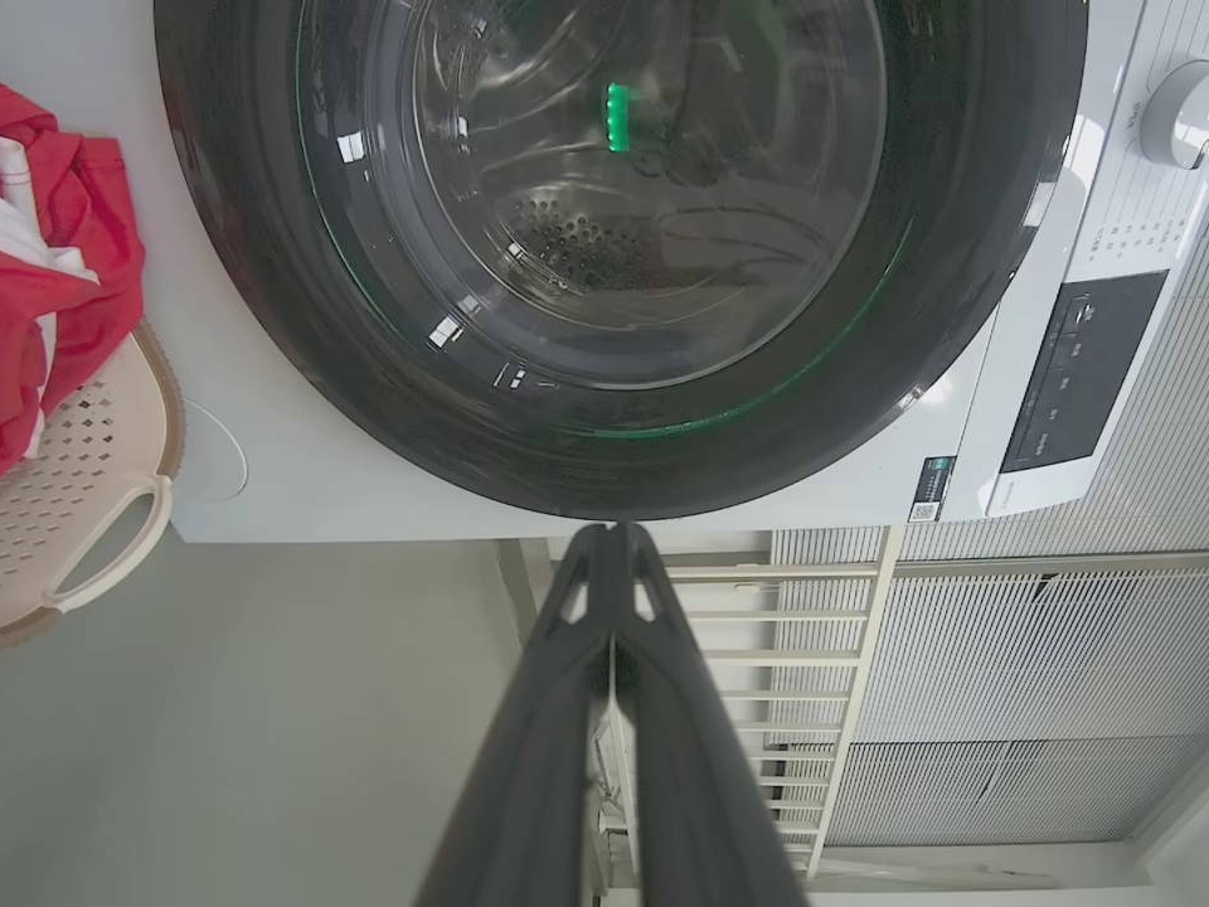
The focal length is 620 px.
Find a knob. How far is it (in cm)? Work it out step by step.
Pixel: (1194, 117)
Edges: (1185, 167), (1208, 61)
Span in the image = √((1208 - 1185)² + (167 - 61)²) = 108 px
Physical span ≈ 5.5 cm
Distance = focal length · physical span / span in the image = 620 · 5.5 / 108 = 31.6 cm
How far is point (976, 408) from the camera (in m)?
0.446
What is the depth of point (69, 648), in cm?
46.9
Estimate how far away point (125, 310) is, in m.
0.383
